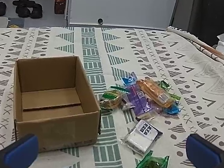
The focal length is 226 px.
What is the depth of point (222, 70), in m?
0.711
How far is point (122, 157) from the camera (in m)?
0.442
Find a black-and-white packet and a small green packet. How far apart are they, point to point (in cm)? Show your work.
Black-and-white packet: pixel (141, 134), depth ≈ 47.4 cm
Small green packet: pixel (152, 165), depth ≈ 41.2 cm
Gap in the image plane ≈ 5.1 cm
Depth gap = 47.4 - 41.2 = 6.2 cm
Total distance = sqrt(gap in the image plane^2 + depth gap^2) = sqrt(5.1^2 + 6.2^2) = 8.0 cm
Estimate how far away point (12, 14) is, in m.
2.014
